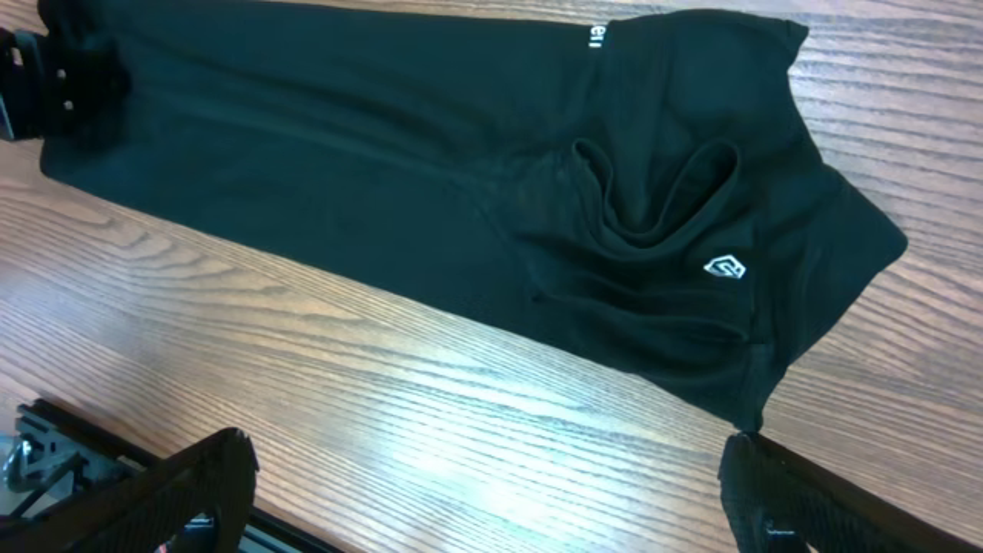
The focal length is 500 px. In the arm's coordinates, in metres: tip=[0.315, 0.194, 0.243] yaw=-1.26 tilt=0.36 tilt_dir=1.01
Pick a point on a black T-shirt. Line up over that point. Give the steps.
Black T-shirt: at (561, 177)
Going straight down, the gripper lands at: (573, 275)
Error right in the picture ~ -0.010 m
Error up in the picture ~ 0.062 m
Picture right, in the arm's axes = (cos(yaw), sin(yaw)) = (cos(-1.26), sin(-1.26)) = (0.306, -0.952)
Picture up, in the arm's axes = (-sin(yaw), cos(yaw)) = (0.952, 0.306)
Move = error right * picture right + error up * picture up = -0.010 * (0.306, -0.952) + 0.062 * (0.952, 0.306) = (0.056, 0.028) m
New position = tip + move = (0.315, 0.194) + (0.056, 0.028) = (0.371, 0.222) m
Length of the move = sqrt(0.056**2 + 0.028**2) = 0.063 m
Already lined up (within 0.02 m)? 0.063 >= 0.02, so no
